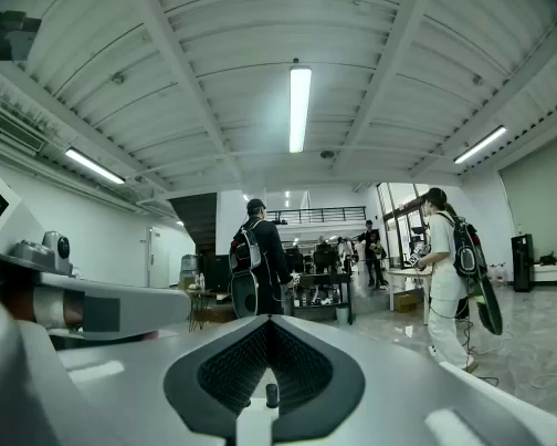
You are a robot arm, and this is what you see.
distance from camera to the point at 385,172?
3.287 m
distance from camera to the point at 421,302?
2.591 m
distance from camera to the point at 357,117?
1.970 m
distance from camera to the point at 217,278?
2.096 m
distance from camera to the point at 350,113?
1.980 m
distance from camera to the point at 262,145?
2.640 m
